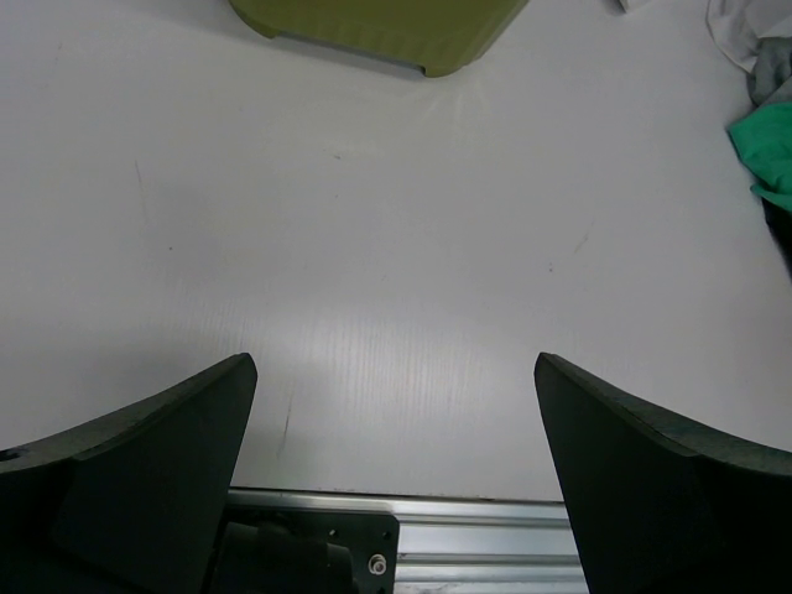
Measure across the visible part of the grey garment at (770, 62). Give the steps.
True size ≈ 7.0 cm
Edges: (770, 38), (770, 103)
Apparent size = 103 − 38 = 65 px
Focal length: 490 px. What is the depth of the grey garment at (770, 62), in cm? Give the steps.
Distance = focal length × true size ÷ apparent size = 490 × 7.0 ÷ 65 = 52.8 cm
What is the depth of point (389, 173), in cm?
41.1
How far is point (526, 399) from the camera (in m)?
0.421
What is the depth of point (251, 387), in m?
0.148
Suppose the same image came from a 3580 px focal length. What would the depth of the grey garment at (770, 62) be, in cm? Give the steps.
Distance = focal length × true size ÷ apparent size = 3580 × 7.0 ÷ 65 = 385.5 cm
